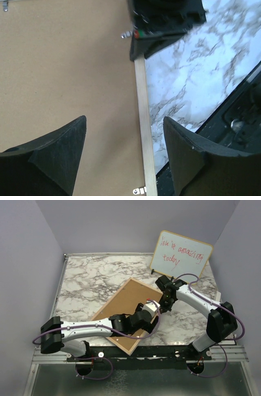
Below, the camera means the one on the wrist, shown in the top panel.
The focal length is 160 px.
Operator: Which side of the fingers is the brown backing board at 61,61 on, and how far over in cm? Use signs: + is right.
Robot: -10.5
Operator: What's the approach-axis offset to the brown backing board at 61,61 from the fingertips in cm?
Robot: 12.8
